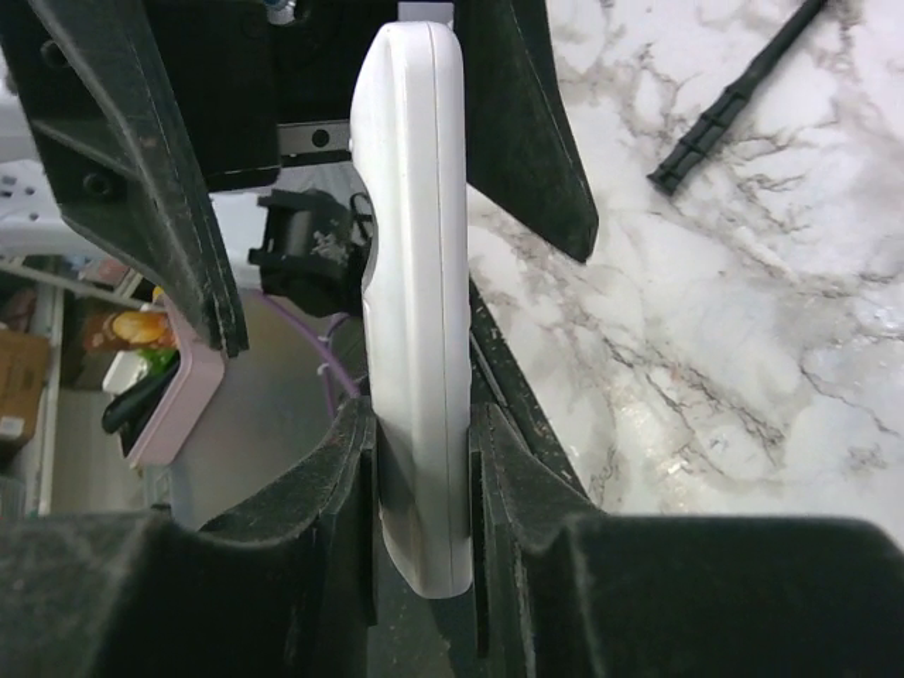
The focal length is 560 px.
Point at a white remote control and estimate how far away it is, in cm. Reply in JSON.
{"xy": [417, 254], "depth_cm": 11.0}
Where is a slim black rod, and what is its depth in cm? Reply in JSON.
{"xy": [735, 92], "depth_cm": 34.8}
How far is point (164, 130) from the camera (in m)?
0.104
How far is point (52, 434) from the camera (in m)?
1.998
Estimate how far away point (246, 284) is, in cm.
43.5
